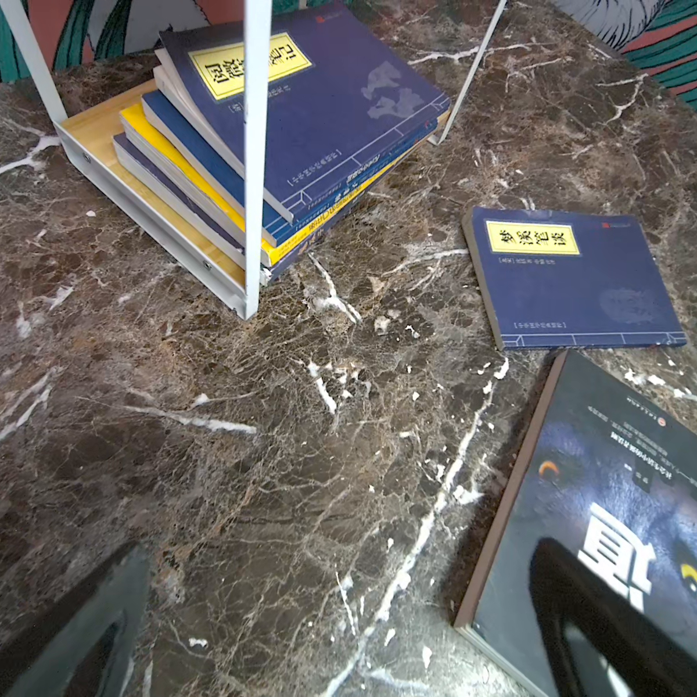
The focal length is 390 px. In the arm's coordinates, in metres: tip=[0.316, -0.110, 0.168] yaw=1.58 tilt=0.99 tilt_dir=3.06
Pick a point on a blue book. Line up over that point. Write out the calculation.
Blue book: at (566, 269)
Spot straight below the gripper: (295, 570)
Offset right in the picture: about 0.240 m
Offset up in the picture: about 0.224 m
Picture right, in the arm's axes = (cos(yaw), sin(yaw)) = (cos(1.58), sin(1.58)) = (-0.009, 1.000)
Picture up, in the arm's axes = (-sin(yaw), cos(yaw)) = (-1.000, -0.009)
Move = offset right * picture right + offset up * picture up = 0.240 * (-0.009, 1.000) + 0.224 * (-1.000, -0.009) = (-0.226, 0.238) m
Goal = tip + move = (0.316, -0.110) + (-0.226, 0.238) = (0.090, 0.128) m
Length of the move = sqrt((-0.226)^2 + 0.238^2) = 0.328 m
Lined up before the move (within 0.02 m)? 0.328 >= 0.02, so no
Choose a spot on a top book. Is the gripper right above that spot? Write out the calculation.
Top book: at (349, 100)
Spot straight below the gripper: (295, 570)
Offset right in the picture: about 0.024 m
Offset up in the picture: about 0.281 m
Picture right, in the arm's axes = (cos(yaw), sin(yaw)) = (cos(1.58), sin(1.58)) = (-0.009, 1.000)
Picture up, in the arm's axes = (-sin(yaw), cos(yaw)) = (-1.000, -0.009)
Move = offset right * picture right + offset up * picture up = 0.024 * (-0.009, 1.000) + 0.281 * (-1.000, -0.009) = (-0.281, 0.021) m
Goal = tip + move = (0.316, -0.110) + (-0.281, 0.021) = (0.035, -0.089) m
Length of the move = sqrt((-0.281)^2 + 0.021^2) = 0.282 m
Lined up (within 0.02 m)? 0.282 >= 0.02, so no
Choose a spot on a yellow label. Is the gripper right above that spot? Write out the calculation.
Yellow label: at (516, 238)
Spot straight below the gripper: (295, 570)
Offset right in the picture: about 0.194 m
Offset up in the picture: about 0.250 m
Picture right, in the arm's axes = (cos(yaw), sin(yaw)) = (cos(1.58), sin(1.58)) = (-0.009, 1.000)
Picture up, in the arm's axes = (-sin(yaw), cos(yaw)) = (-1.000, -0.009)
Move = offset right * picture right + offset up * picture up = 0.194 * (-0.009, 1.000) + 0.250 * (-1.000, -0.009) = (-0.252, 0.192) m
Goal = tip + move = (0.316, -0.110) + (-0.252, 0.192) = (0.064, 0.082) m
Length of the move = sqrt((-0.252)^2 + 0.192^2) = 0.317 m
Lined up (within 0.02 m)? 0.317 >= 0.02, so no
